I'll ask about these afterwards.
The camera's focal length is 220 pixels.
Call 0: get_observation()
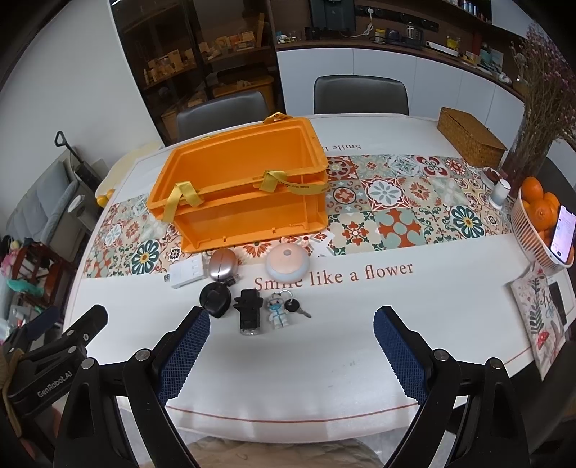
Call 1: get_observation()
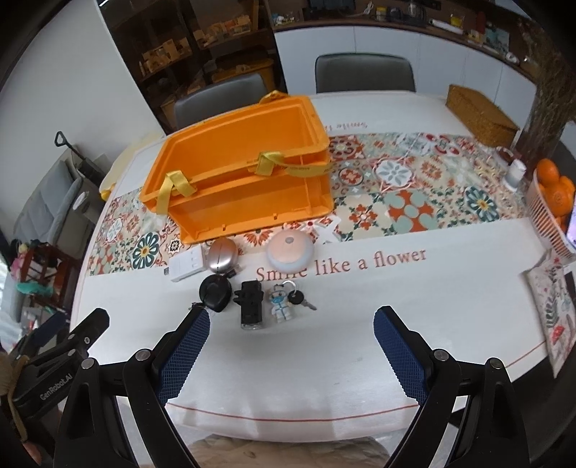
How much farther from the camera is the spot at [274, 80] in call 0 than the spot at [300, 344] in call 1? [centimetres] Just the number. 78.5
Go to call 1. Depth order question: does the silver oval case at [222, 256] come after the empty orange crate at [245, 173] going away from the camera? yes
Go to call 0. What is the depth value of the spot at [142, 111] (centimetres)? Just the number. 120.6
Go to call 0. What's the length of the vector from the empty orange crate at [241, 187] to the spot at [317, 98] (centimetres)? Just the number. 63.0
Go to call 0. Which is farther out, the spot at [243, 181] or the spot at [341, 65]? spot at [341, 65]
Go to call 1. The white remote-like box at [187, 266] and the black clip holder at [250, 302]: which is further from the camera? white remote-like box
